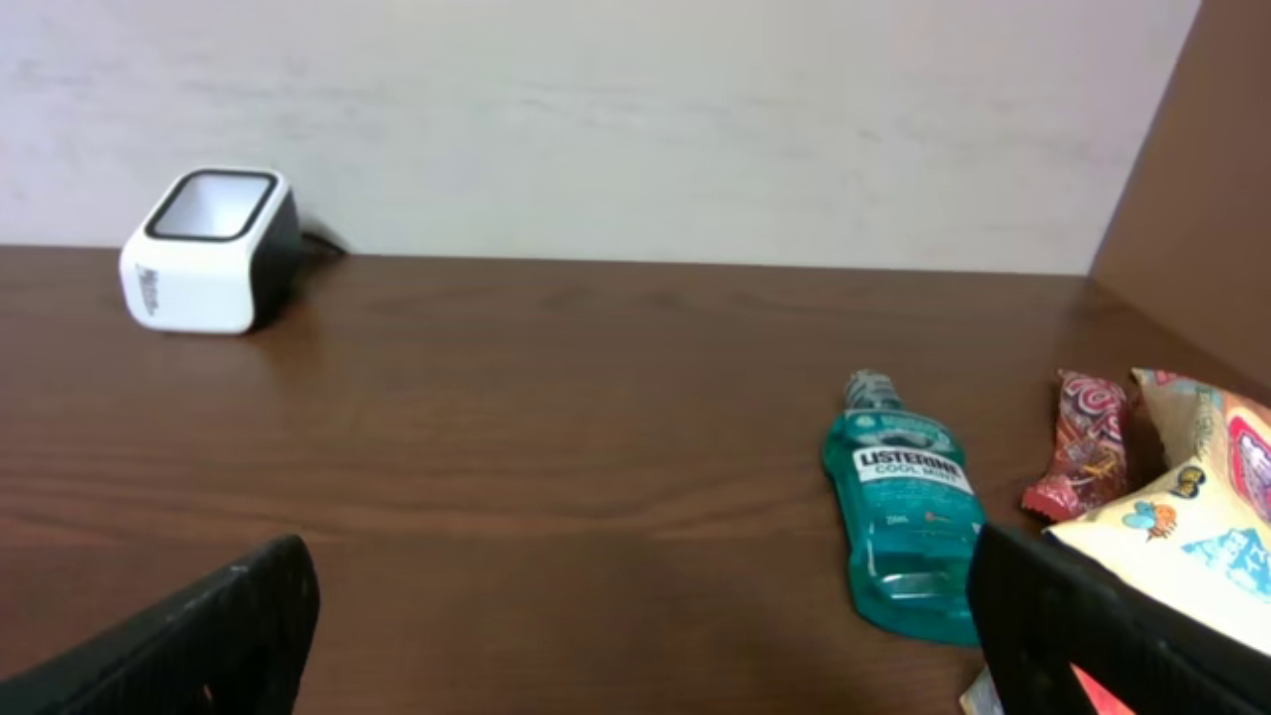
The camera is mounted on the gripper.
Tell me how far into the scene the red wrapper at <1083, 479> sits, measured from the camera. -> 13.6 inches
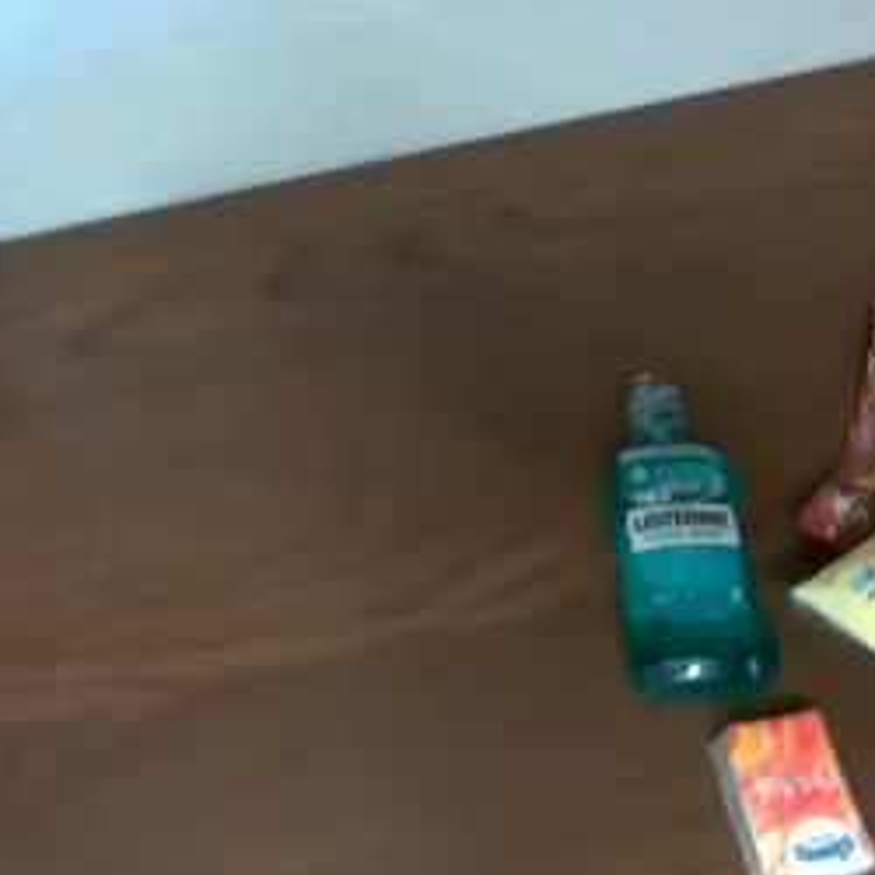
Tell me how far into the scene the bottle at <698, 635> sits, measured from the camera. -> 22.8 inches
